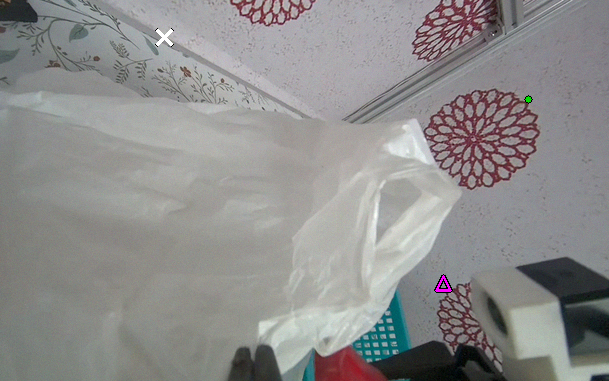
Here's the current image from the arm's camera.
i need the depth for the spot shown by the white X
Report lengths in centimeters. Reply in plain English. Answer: Approximately 41.1 centimetres.
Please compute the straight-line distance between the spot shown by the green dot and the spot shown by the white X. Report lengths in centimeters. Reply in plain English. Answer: ~71.4 centimetres
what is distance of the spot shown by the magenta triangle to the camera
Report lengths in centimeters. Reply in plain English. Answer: 70.8 centimetres or so.
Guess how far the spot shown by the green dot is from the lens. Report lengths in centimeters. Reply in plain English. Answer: It's about 66.2 centimetres away.
